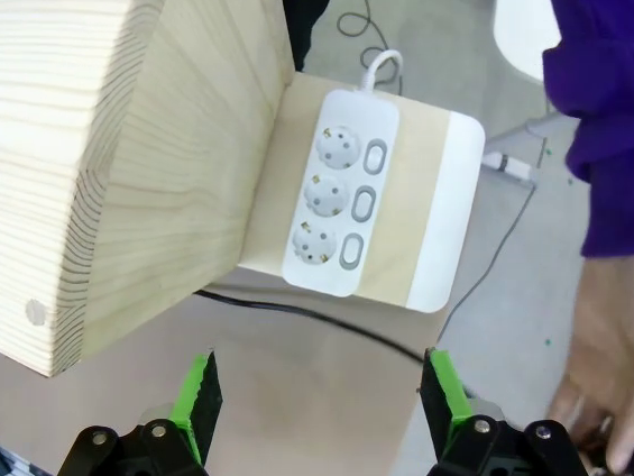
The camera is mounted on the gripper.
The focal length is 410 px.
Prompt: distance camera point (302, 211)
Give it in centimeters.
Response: 34.6 centimeters

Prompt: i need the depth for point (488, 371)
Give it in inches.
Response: 54.4 inches

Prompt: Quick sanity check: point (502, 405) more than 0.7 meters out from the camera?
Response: yes

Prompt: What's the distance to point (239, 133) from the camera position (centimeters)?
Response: 25.8 centimeters

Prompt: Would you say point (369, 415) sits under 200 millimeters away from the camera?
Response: no

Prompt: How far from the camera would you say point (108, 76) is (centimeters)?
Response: 9.5 centimeters

